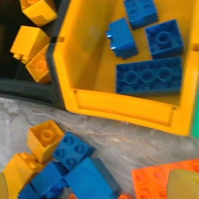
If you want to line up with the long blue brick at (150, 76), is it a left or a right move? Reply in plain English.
Hmm, right.
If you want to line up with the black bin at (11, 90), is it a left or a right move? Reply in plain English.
Hmm, left.
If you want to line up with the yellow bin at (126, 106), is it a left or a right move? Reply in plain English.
Hmm, right.
